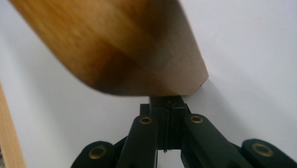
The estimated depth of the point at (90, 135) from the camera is 13.0 cm.
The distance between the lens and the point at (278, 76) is 13.4 cm.
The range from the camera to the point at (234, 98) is 13.1 cm.
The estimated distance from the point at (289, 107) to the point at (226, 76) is 5.4 cm.
